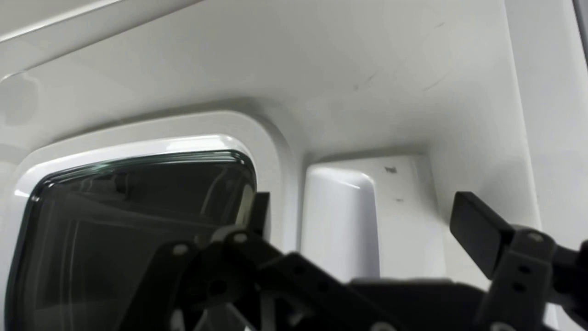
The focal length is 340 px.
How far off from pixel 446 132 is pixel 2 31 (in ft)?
2.079

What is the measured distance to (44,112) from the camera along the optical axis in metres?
0.458

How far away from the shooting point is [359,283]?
0.315 ft

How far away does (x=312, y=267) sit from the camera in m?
0.094

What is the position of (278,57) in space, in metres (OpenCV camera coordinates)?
(-0.017, -0.103, 0.318)

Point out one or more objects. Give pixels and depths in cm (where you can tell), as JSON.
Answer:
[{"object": "door", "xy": [368, 111], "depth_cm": 27.9}, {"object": "handle", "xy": [339, 221]}]

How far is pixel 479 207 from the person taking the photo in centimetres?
14.1

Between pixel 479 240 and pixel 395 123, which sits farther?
pixel 395 123

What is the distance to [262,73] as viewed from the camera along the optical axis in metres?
0.326

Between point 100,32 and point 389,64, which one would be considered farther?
point 100,32

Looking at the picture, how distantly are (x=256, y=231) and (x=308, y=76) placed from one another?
0.208m

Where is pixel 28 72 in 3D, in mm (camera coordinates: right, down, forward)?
(-376, -131, 472)

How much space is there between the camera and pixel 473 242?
5.55 inches

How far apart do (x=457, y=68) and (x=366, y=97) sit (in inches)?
2.78

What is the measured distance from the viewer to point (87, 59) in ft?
1.414

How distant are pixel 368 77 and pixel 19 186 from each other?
48.0cm

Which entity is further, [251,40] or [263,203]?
[251,40]

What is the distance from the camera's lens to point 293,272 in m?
0.091
